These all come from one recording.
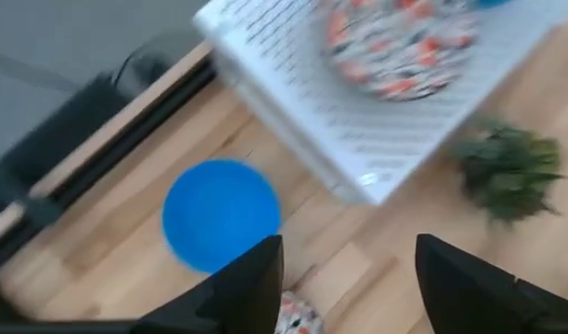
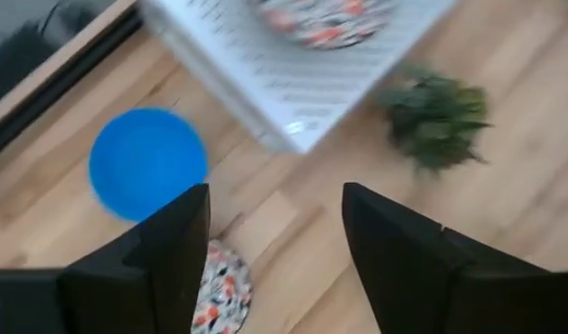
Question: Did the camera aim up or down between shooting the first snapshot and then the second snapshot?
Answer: down

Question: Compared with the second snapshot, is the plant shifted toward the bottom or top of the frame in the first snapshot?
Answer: bottom

